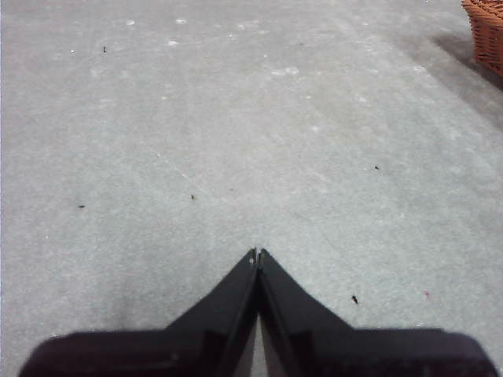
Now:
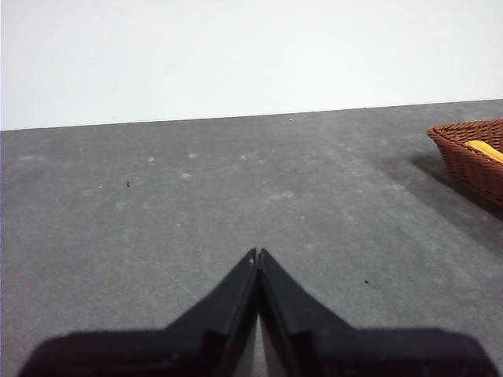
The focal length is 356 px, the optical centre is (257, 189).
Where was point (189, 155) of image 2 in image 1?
[176, 20]
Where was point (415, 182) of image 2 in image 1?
[438, 64]
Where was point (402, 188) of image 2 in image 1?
[423, 70]
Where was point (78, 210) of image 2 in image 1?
[46, 75]
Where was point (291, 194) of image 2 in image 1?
[296, 70]
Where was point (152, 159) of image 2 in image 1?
[132, 22]
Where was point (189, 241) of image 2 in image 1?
[177, 116]
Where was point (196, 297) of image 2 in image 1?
[186, 176]
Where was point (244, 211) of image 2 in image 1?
[241, 87]
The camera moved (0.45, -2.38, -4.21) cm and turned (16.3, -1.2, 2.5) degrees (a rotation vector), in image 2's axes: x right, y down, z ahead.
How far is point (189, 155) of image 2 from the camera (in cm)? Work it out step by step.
In image 1: (176, 20)
Lens distortion: small
Without the rotation = (176, 20) rotated by (-16.3, 1.2, -2.5) degrees = (186, 136)
Shift in y = 136 - 155 = -19 px
Pixels from centre = 136 - 189 = -53 px
Depth = (focal length * move down - pixels from centre * move ahead) / shift = (356 * (-2.38) - (-53) * (-4.21)) / (-19) = (-847.28 - 223.13) / (-19) = -1070.41 / (-19) = 56.3 cm
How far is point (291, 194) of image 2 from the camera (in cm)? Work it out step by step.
In image 1: (296, 70)
Lens distortion: small
Without the rotation = (296, 70) rotated by (-16.3, 1.2, -2.5) degrees = (299, 174)
Shift in y = 174 - 194 = -20 px
Pixels from centre = 174 - 189 = -15 px
Depth = (focal length * move down - pixels from centre * move ahead) / shift = (356 * (-2.38) - (-15) * (-4.21)) / (-20) = (-847.28 - 63.15) / (-20) = -910.43 / (-20) = 45.5 cm
